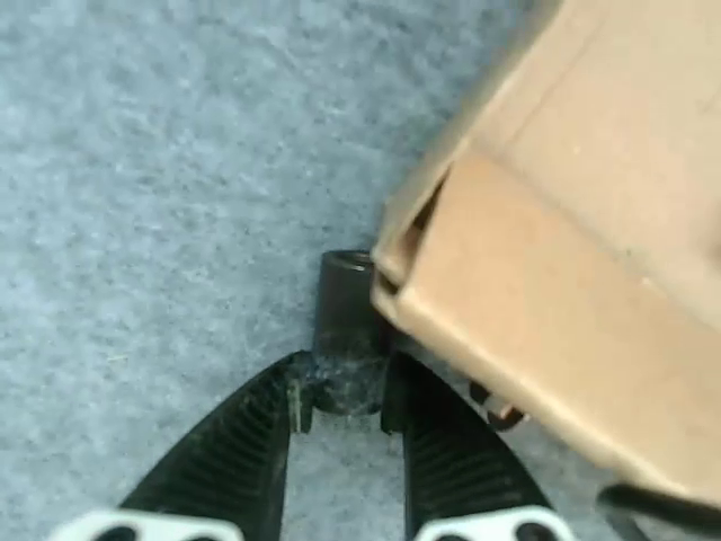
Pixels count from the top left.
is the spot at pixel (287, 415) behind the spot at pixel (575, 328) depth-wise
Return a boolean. True
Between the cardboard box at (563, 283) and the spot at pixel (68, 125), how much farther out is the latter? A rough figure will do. 27 millimeters.
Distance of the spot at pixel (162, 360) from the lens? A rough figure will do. 128 millimeters.
